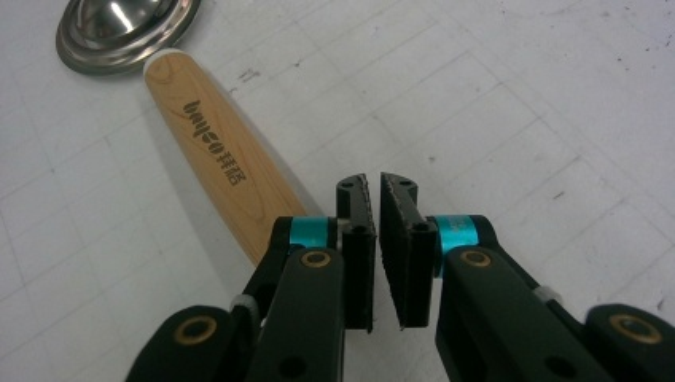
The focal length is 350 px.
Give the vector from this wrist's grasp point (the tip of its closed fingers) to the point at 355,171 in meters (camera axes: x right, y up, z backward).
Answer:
(-0.002, 0.014, -0.017)

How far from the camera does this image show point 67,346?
118 millimetres

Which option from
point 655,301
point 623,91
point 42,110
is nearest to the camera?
point 655,301

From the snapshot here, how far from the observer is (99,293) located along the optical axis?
123 millimetres

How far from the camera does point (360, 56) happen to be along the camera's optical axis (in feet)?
0.474

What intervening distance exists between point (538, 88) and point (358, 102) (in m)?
0.070

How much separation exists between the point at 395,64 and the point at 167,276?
0.119 meters

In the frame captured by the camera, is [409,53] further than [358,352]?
Yes

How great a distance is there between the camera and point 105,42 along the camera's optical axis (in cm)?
15.4

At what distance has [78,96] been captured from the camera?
0.151 metres

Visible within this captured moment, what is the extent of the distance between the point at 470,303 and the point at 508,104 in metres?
0.101

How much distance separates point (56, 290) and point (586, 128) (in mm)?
202

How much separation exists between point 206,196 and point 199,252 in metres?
0.021

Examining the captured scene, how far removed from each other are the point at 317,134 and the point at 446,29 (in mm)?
72

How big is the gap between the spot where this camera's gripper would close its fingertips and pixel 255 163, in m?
0.040

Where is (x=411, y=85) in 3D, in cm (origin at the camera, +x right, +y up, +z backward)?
(3.0, 4.2, -13.8)

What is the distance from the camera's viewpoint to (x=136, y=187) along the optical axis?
0.135m

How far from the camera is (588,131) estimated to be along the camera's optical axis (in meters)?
0.126

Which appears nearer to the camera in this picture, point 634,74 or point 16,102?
point 634,74

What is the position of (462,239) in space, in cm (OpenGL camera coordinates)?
(2.7, -1.1, -7.5)

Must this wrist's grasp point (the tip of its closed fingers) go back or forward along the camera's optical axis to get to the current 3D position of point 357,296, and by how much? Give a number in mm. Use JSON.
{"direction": "back", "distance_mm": 39}

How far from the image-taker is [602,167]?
0.397 feet

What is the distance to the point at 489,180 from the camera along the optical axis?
0.123m

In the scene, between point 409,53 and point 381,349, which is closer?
point 381,349

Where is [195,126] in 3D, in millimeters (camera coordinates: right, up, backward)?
(-50, 23, -122)

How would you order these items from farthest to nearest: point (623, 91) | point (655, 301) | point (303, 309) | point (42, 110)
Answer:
point (42, 110) > point (623, 91) > point (655, 301) > point (303, 309)

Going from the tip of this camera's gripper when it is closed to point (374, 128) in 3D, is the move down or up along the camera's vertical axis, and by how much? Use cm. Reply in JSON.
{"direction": "up", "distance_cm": 3.1}
